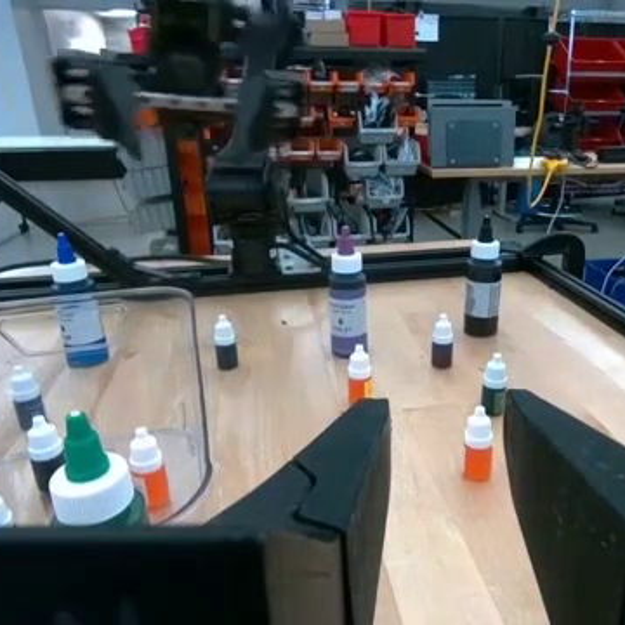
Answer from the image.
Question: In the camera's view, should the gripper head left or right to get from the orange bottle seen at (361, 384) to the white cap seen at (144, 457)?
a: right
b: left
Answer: b: left

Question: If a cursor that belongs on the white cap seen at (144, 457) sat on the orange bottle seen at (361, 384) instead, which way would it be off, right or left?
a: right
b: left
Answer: a: right

